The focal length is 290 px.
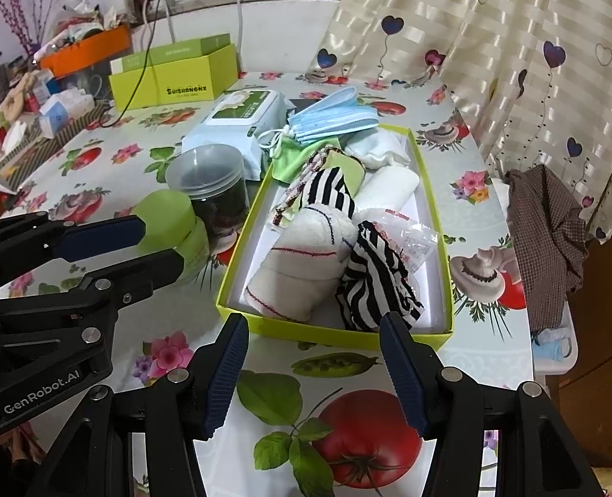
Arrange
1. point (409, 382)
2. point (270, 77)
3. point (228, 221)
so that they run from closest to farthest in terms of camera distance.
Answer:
point (409, 382)
point (228, 221)
point (270, 77)

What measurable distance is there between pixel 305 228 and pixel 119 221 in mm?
111

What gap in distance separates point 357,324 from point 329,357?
0.03m

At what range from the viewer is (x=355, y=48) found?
18.97 inches

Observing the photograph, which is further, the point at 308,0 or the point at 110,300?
the point at 308,0

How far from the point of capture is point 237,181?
225 millimetres

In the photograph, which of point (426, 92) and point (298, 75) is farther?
point (298, 75)

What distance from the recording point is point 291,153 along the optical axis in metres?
0.27

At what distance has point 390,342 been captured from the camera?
102 mm

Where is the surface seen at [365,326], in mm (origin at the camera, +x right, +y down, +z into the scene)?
(35, 47, 163)

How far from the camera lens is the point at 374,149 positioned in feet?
0.87

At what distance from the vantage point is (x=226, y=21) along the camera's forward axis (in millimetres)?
503

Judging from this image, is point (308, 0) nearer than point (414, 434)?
No

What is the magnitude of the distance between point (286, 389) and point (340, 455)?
55mm

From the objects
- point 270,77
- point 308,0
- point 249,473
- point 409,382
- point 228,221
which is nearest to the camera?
point 409,382

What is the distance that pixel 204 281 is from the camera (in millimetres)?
221

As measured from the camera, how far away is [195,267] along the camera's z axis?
21.6 cm

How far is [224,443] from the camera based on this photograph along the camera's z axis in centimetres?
14.2

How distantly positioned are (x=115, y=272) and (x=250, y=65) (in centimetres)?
66.8

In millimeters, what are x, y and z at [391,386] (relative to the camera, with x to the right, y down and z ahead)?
(56, 91, 167)

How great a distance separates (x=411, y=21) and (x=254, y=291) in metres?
0.56

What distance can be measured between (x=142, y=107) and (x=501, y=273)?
2.273 ft

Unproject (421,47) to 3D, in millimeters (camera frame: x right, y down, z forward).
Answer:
(230, -405, 438)
